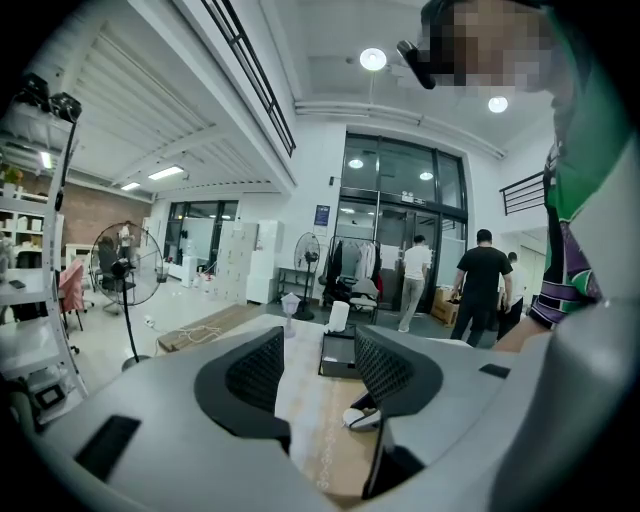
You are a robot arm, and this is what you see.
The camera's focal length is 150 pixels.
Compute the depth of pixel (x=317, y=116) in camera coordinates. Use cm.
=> 330.7
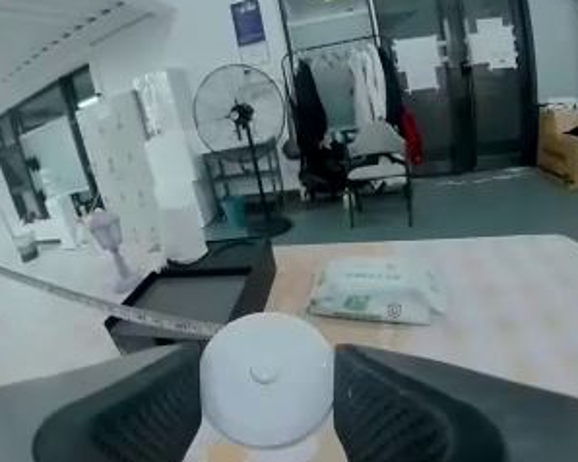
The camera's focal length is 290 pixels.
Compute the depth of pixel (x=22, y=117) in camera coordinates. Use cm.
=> 365.1
